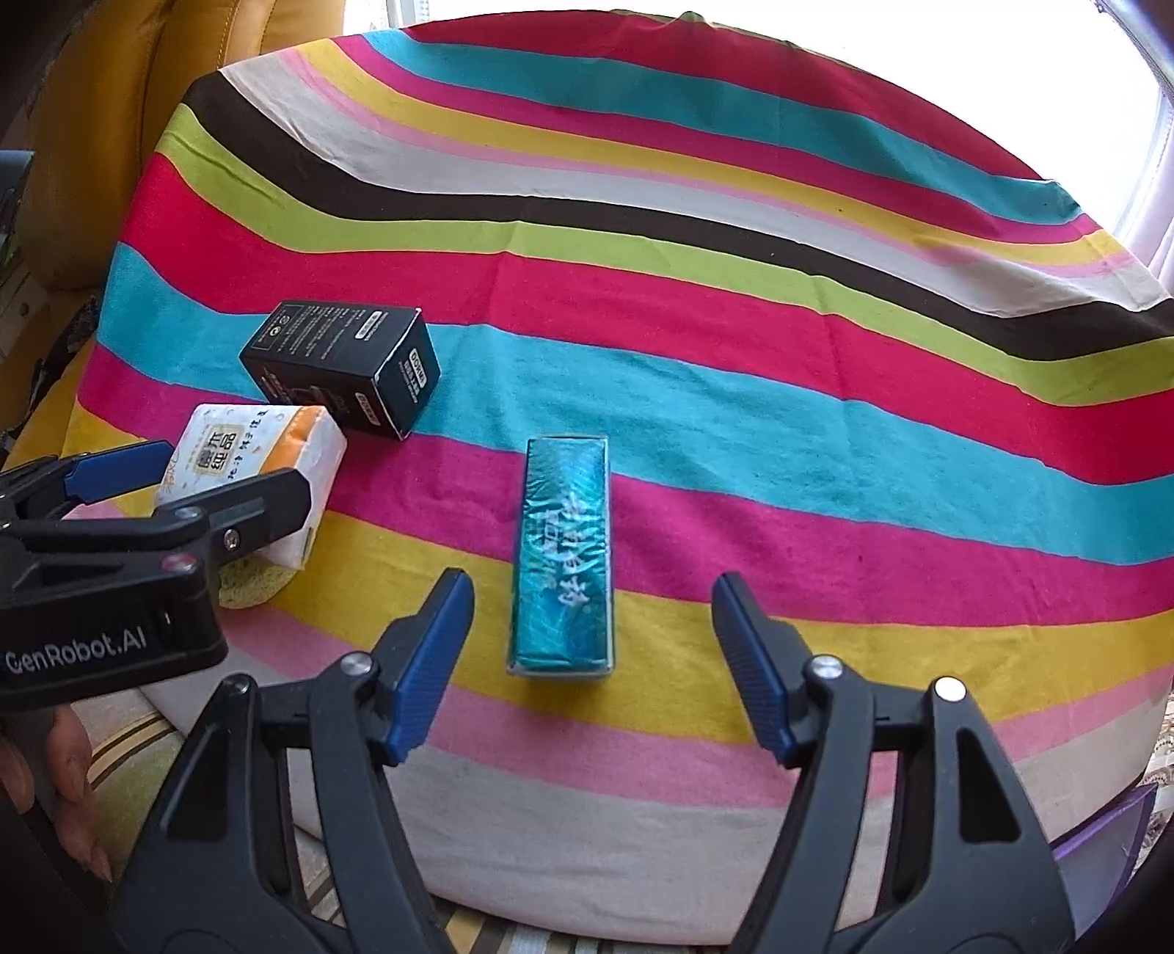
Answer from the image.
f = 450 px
Looking at the teal box, how wide is it?
2.5 cm
Tell me which of the teal box and the striped cloth sits nearer to the lens.
The teal box
Please estimate how far the teal box at (565, 557) lies from the striped cloth at (807, 366).
15.9 cm
